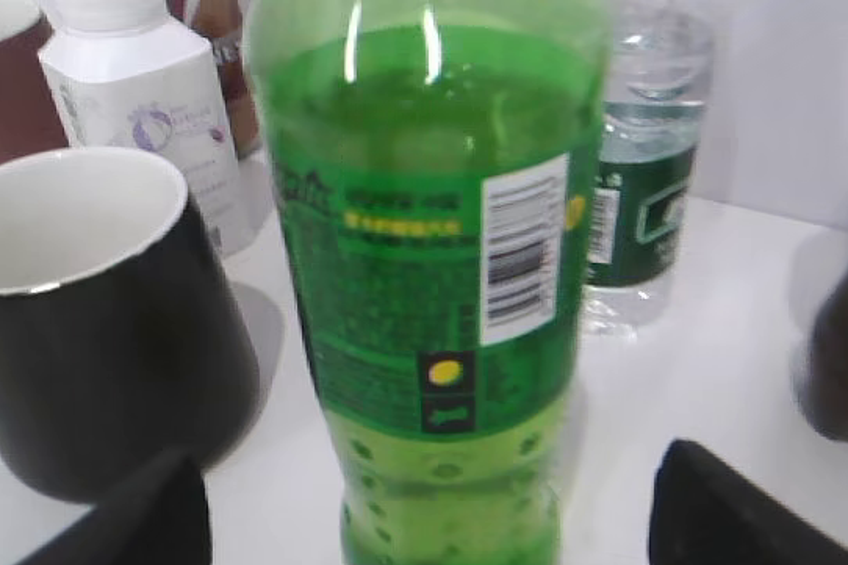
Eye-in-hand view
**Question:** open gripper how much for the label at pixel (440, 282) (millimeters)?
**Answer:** 51 millimetres.

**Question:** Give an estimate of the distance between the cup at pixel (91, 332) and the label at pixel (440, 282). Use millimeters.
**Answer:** 129 millimetres.

